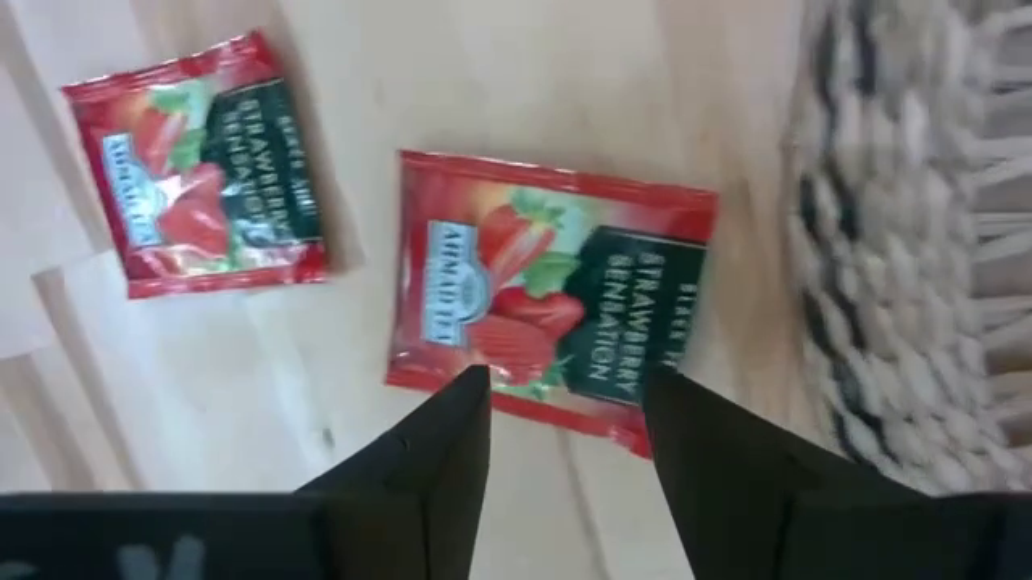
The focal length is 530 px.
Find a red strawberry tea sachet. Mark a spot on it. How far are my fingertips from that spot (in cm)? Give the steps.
Where the fingertips would meet: at (567, 382), depth ≈ 10.9 cm
Red strawberry tea sachet: at (187, 123), depth ≈ 14.4 cm
Forward = object depth - fingertip depth = 14.4 - 10.9 = 3.5 cm
Right of the fingertips ≈ -10.2 cm
Down from the fingertips ≈ -6.6 cm
Distance = sqrt(forward^2 + right^2 + down^2) = sqrt(3.5^2 + (-10.2)^2 + (-6.6)^2) = 12.6 cm
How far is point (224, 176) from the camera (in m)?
0.144
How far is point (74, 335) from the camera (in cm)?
18.5
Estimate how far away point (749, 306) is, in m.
0.119
